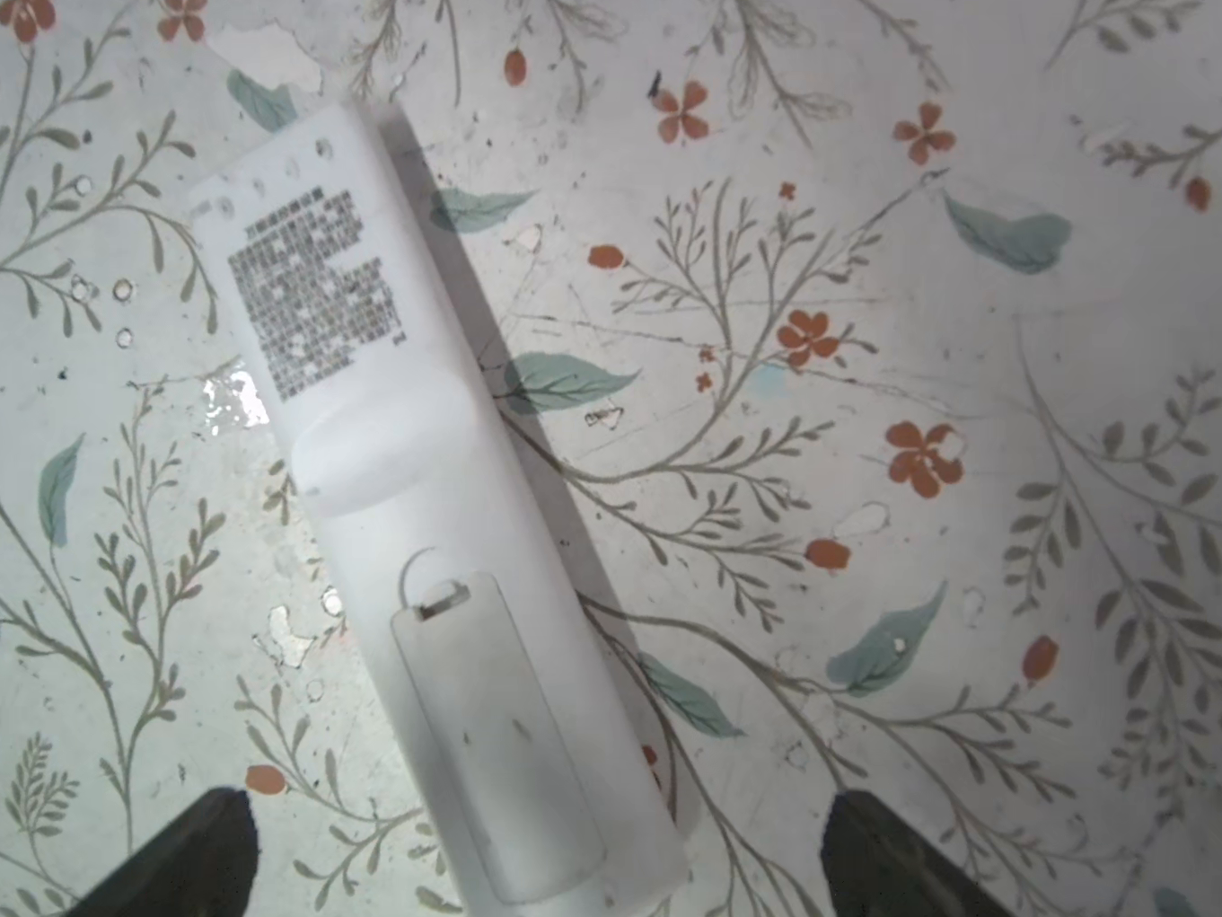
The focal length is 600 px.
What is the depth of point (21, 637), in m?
0.162
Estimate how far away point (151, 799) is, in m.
0.157
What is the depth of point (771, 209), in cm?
14.0
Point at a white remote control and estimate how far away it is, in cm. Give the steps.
Position in the image: (562, 846)
Endpoints: (330, 574), (531, 493)
Size in pixels = sqrt((531 - 330)**2 + (574 - 493)**2) = 217 px
Real size ~ 4.7 cm
Distance = focal length * real size / size in pixels = 600 * 4.7 / 217 = 13.0 cm
